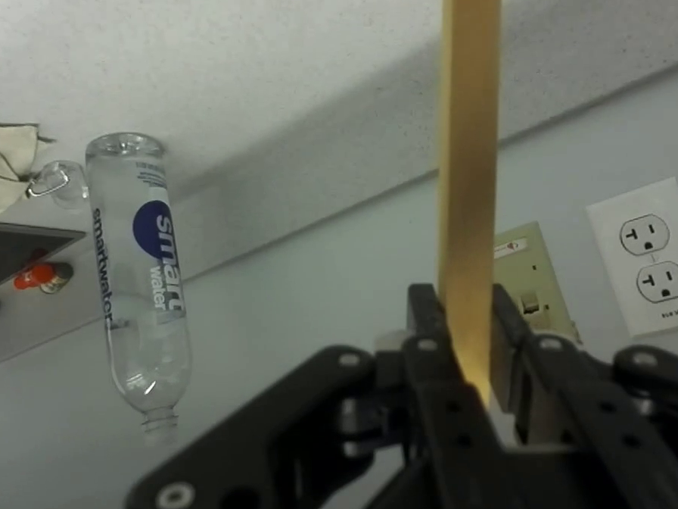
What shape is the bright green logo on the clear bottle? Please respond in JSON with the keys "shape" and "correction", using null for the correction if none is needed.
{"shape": "round", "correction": "The logo on the bottle is dark blue, not bright green."}
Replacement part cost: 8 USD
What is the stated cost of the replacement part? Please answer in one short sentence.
The replacement part costs 8 USD.
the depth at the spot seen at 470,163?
13.9 cm
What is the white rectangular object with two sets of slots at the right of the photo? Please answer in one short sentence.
It is an electrical wall outlet.
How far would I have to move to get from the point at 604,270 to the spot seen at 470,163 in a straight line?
37.0 cm
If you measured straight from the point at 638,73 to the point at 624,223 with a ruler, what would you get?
12.3 cm
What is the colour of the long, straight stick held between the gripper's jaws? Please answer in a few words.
Light yellowish brown
